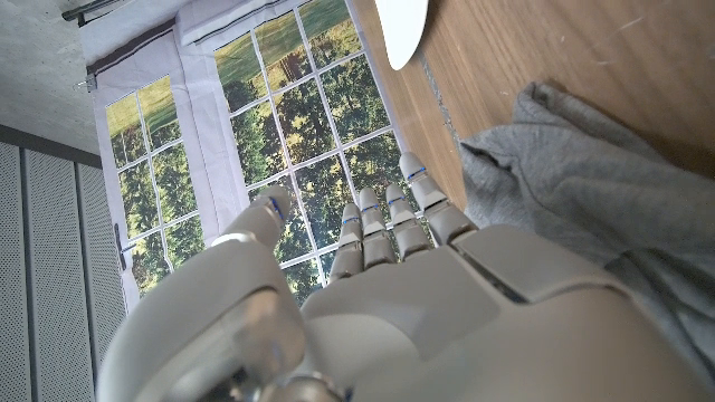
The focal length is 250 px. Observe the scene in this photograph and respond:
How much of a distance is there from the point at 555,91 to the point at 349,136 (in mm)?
490

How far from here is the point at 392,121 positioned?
0.578m

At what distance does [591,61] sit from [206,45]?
34.83 inches

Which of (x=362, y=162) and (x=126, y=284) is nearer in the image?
(x=362, y=162)

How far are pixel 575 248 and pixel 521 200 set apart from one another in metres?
0.045

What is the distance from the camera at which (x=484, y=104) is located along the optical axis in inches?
8.41

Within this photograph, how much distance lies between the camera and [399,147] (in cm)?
57.0

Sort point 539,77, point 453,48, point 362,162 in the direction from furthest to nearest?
point 362,162 > point 453,48 > point 539,77

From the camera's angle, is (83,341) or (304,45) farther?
(83,341)

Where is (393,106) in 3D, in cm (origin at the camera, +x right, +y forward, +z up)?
(9.2, 55.3, 20.4)

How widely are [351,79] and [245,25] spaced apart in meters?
0.359

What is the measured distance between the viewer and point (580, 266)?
0.054 meters

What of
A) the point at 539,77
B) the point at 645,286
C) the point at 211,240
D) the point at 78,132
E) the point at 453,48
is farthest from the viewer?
the point at 78,132

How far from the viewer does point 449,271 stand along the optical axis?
64mm

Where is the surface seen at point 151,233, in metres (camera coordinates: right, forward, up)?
(-0.549, 0.685, -0.068)

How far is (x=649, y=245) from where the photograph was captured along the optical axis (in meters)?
0.076

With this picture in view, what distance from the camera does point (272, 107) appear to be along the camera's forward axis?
25.66 inches

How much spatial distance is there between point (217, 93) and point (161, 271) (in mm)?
470

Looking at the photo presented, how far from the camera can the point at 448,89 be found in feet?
0.888

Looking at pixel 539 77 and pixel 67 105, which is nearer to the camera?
pixel 539 77

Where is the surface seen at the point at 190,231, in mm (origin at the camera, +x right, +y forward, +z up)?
(-426, 660, -60)

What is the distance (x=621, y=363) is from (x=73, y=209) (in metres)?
1.815

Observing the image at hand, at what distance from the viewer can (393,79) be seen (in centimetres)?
47.7
